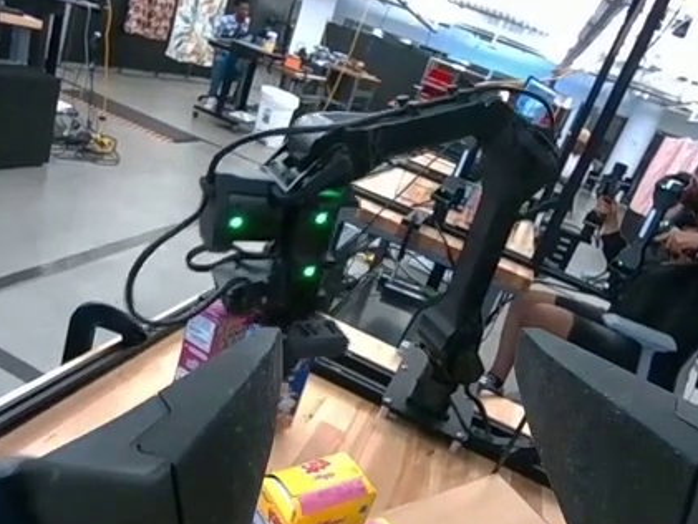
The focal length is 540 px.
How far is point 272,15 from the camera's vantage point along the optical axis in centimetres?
556.1

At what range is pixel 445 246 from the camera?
1.76 m

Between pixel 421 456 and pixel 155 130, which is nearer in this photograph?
pixel 421 456

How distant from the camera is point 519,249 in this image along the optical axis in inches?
73.24

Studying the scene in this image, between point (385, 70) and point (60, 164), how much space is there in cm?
325.9

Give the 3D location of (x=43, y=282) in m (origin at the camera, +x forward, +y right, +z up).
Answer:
(2.393, -1.353, -0.092)

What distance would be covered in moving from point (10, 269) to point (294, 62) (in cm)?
398.4

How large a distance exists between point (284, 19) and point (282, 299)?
5664 mm

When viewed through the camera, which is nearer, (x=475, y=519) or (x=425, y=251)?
(x=475, y=519)

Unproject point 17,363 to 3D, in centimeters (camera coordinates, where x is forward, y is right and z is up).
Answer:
(188.5, -115.9, -35.7)

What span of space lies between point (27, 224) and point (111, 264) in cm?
52.7

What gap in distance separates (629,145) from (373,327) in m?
3.71

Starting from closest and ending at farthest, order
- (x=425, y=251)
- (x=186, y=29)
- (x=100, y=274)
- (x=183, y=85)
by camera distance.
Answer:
1. (x=425, y=251)
2. (x=100, y=274)
3. (x=186, y=29)
4. (x=183, y=85)

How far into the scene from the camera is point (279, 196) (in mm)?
492

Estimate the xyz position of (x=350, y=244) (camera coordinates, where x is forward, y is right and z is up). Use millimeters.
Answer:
(2295, 9, 75)

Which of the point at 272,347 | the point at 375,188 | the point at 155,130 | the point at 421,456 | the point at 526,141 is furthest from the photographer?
the point at 155,130

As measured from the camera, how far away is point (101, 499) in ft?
0.14

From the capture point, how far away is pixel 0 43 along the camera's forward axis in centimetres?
352.7

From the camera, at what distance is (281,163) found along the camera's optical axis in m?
0.53

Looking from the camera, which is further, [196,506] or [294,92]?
[294,92]

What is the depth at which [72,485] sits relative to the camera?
4.0 cm

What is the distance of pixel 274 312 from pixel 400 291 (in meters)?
2.25

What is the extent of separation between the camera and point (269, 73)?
19.496 feet
